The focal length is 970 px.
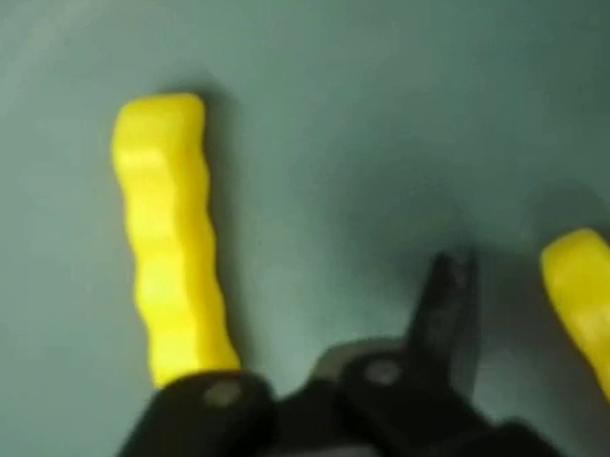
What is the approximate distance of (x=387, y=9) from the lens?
157mm

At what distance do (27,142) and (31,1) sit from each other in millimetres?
24

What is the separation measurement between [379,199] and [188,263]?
0.107ft

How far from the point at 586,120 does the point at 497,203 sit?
0.067ft

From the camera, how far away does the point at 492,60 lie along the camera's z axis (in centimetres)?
15.4

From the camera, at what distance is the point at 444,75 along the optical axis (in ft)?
0.514

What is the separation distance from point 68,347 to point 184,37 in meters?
0.060

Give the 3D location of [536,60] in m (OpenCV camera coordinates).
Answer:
(0.037, -0.027, 0.152)

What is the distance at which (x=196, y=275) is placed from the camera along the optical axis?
0.544 feet

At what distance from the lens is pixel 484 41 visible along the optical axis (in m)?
0.154

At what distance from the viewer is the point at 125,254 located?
0.179 metres

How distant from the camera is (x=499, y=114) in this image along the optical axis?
15.6 centimetres

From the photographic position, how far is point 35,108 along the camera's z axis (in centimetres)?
17.6

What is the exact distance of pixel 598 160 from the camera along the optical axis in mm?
153

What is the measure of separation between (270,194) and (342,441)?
62 mm

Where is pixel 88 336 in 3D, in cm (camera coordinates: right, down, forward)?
(-3.7, 1.9, 18.4)

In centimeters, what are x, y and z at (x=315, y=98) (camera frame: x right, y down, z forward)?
(0.2, -2.2, 16.3)

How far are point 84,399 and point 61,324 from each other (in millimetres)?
14
